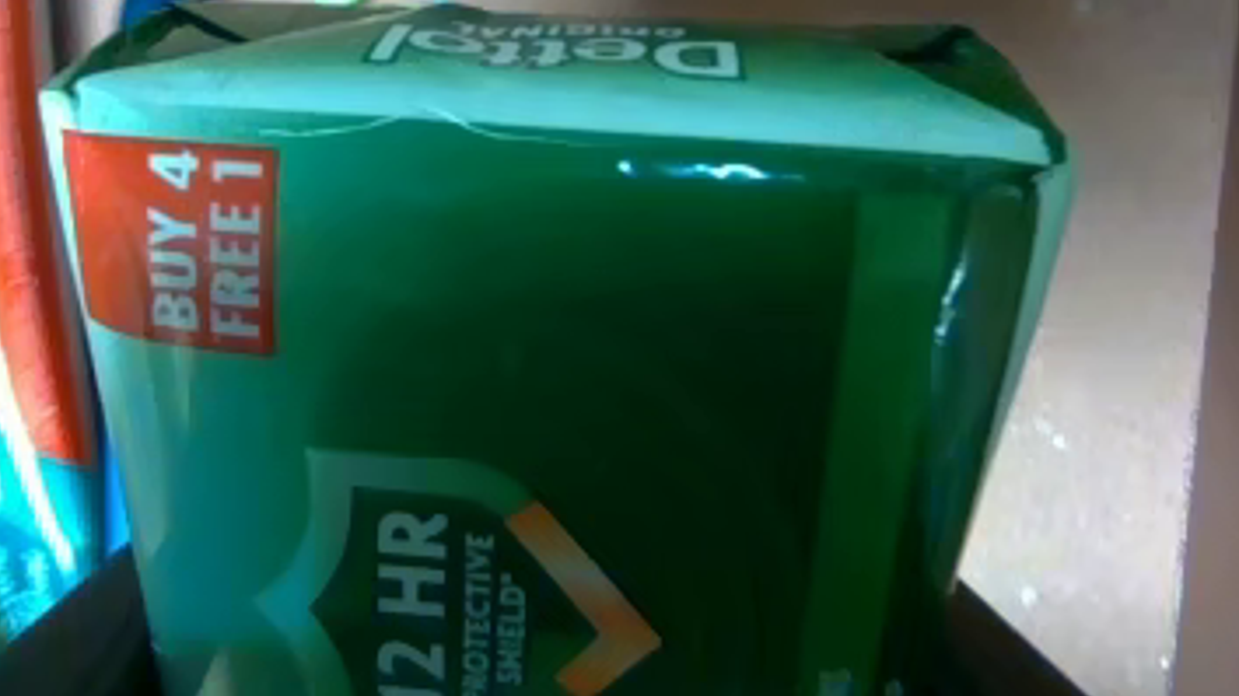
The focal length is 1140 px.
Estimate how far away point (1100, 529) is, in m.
0.157
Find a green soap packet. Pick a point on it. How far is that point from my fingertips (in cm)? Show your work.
Where the fingertips would meet: at (526, 604), depth ~ 9.5 cm
Green soap packet: at (565, 292), depth ~ 5.8 cm
Ahead = object depth - fingertip depth = 5.8 - 9.5 = -3.7 cm
Right of the fingertips ~ 0.2 cm
Down from the fingertips ~ -3.0 cm
Total distance = sqrt(ahead**2 + right**2 + down**2) = sqrt((-3.7)**2 + 0.2**2 + (-3.0)**2) = 4.8 cm
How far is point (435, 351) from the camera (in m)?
0.059
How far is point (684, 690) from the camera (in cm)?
6.4
